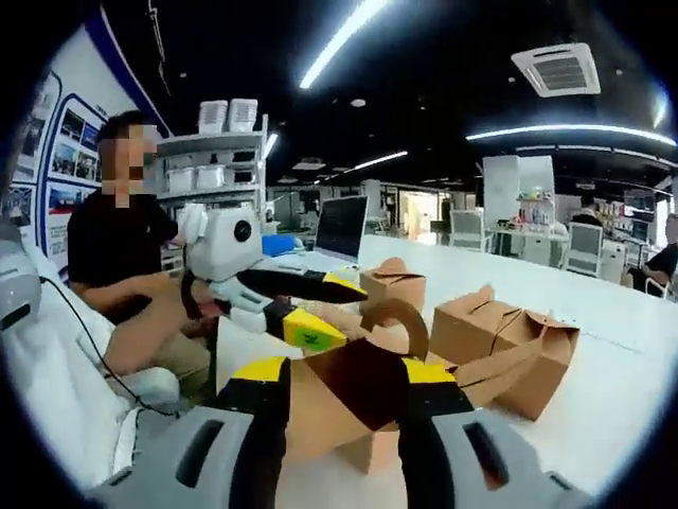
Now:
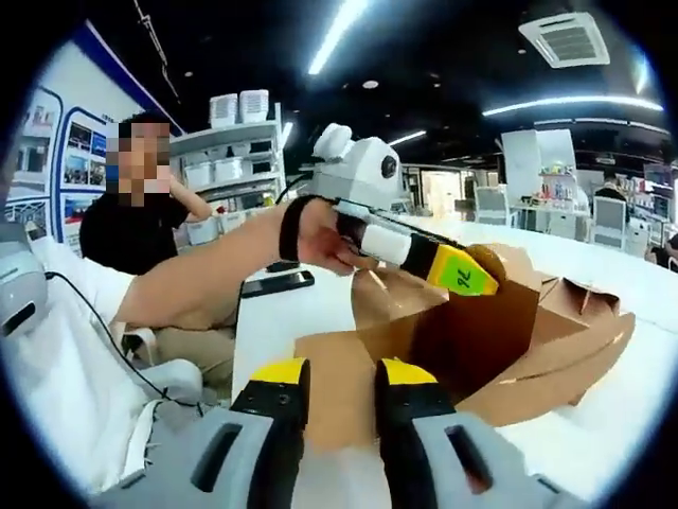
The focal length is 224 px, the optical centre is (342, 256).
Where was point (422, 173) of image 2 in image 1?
[400, 192]
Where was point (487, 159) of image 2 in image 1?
[467, 182]
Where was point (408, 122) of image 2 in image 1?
[391, 142]
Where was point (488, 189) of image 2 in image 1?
[465, 212]
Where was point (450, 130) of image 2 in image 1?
[432, 152]
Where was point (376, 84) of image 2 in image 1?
[363, 103]
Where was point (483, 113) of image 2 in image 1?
[467, 138]
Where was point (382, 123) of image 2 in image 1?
[366, 142]
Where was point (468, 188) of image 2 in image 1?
[445, 209]
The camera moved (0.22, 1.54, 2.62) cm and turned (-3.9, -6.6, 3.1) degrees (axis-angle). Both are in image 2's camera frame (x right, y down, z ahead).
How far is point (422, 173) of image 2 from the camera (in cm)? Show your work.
In image 1: (400, 192)
Lens distortion: too large to triangulate
Depth by eye ~ 503.4 cm
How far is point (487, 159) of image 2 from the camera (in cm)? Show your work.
In image 1: (467, 182)
Lens distortion: too large to triangulate
Depth by eye ~ 426.3 cm
